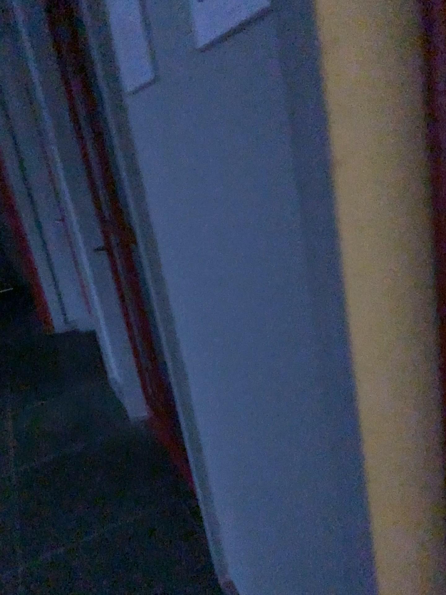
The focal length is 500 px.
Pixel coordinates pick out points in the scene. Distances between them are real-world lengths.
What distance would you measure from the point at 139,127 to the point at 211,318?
0.45 m

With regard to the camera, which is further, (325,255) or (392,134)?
(325,255)

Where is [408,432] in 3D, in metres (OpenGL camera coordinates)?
(0.21, -0.16, -0.55)

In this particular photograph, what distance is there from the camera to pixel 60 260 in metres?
4.18

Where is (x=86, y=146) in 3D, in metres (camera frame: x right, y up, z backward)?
(-0.56, 0.59, -2.03)

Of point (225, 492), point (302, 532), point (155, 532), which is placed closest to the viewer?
point (302, 532)

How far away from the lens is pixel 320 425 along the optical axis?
2.25 ft

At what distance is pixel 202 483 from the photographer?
1.50 meters

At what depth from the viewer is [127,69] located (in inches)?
41.2

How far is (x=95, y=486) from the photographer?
87.5 inches

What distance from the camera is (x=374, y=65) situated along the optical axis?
0.44 meters

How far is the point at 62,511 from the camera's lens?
210 centimetres

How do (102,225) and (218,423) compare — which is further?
(102,225)

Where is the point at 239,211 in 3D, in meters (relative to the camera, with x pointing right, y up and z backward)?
(0.03, 0.12, -0.75)

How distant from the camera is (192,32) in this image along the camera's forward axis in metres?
0.73

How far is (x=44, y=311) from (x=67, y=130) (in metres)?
2.56

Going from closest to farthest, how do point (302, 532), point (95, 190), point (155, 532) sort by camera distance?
point (302, 532), point (155, 532), point (95, 190)

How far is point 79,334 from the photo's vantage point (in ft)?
14.0

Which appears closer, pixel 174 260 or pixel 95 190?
pixel 174 260

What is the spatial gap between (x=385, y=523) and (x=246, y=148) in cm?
50

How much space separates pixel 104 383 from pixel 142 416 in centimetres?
64

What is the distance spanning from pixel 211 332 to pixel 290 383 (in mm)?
320

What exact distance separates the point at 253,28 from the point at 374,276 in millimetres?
324
